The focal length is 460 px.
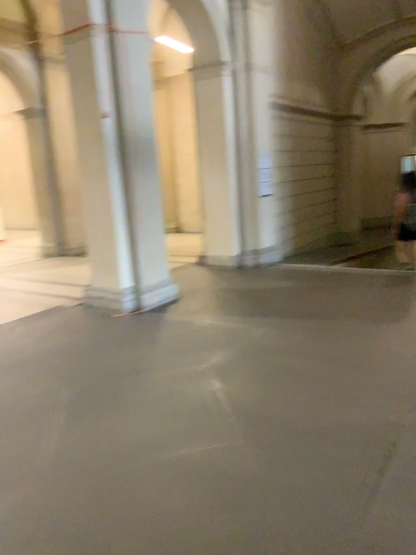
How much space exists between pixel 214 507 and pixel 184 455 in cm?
47

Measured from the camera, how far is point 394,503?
215 cm

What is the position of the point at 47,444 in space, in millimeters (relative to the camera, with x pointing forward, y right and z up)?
(2855, -987, -1071)

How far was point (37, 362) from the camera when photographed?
422 cm

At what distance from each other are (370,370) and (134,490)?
2.05 m

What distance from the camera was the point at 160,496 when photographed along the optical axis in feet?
7.58

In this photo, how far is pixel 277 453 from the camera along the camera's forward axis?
102 inches

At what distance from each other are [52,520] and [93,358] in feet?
6.78

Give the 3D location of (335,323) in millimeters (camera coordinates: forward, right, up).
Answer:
(4664, 1302, -522)

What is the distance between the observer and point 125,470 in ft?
8.32

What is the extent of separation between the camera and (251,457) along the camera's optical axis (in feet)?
8.44

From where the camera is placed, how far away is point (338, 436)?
2.71 metres

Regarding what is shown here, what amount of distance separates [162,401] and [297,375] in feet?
3.46

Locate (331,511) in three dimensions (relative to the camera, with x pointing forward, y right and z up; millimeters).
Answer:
(2127, 574, -1108)

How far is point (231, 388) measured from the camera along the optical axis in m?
3.43

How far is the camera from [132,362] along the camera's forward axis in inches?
159
